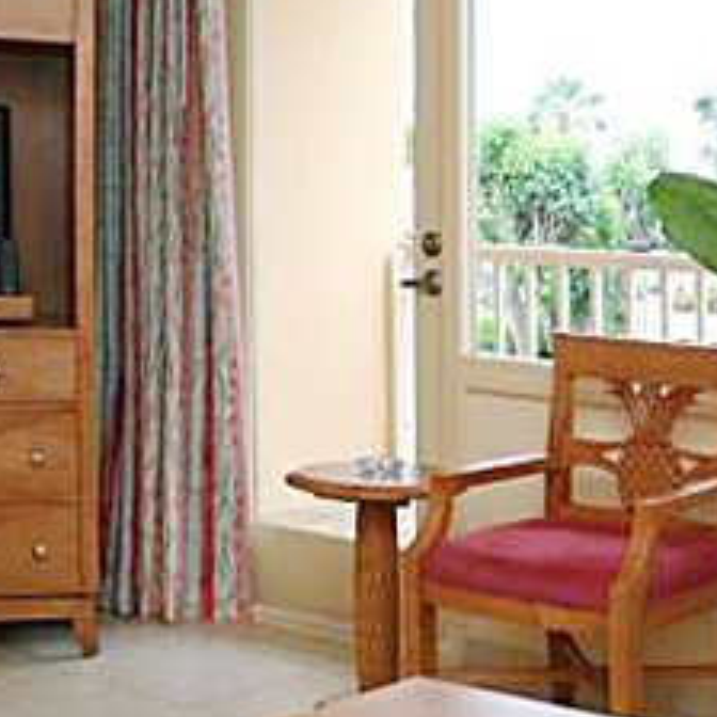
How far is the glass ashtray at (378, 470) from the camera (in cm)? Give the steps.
Opposite edges: (354, 467), (410, 467)
Real size ≈ 12.6 cm
Size in pixels = 410 - 354 = 56 px
Focal length ≈ 1960 px
Depth = focal length × real size / size in pixels = 1960 × 12.6 / 56 = 441.0 cm
